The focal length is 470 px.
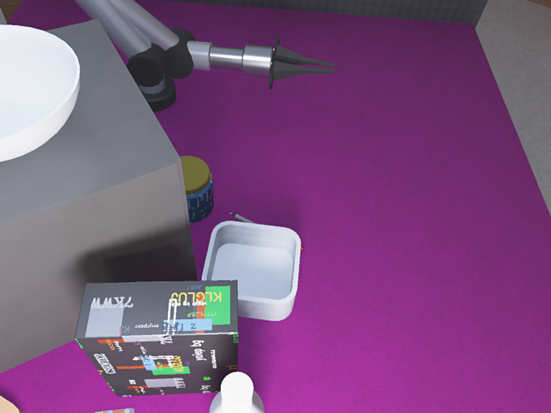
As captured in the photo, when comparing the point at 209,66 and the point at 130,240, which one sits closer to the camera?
the point at 130,240

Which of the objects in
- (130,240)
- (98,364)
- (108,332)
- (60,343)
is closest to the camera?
(108,332)

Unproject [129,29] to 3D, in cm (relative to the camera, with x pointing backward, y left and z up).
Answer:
(-86.4, 26.8, 32.6)

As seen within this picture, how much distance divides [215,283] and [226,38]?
81.2cm

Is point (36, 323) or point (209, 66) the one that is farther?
point (209, 66)

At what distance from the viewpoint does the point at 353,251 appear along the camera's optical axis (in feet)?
2.667

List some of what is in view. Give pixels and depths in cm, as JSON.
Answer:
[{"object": "bin", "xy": [256, 266], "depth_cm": 77.9}, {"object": "box", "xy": [161, 335], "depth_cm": 48.2}]

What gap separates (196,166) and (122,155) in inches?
10.23

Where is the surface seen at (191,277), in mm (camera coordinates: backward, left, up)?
(-729, 130, -109)

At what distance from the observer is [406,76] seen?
1118 millimetres

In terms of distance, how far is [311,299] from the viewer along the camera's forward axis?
2.470ft

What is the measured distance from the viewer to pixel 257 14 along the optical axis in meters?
1.234

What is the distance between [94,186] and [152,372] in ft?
0.785

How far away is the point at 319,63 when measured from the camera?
3.161 feet

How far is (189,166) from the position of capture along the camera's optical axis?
0.778 meters

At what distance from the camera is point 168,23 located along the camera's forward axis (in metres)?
1.183

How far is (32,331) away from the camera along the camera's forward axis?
618 mm

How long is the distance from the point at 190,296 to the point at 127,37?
1.877 ft
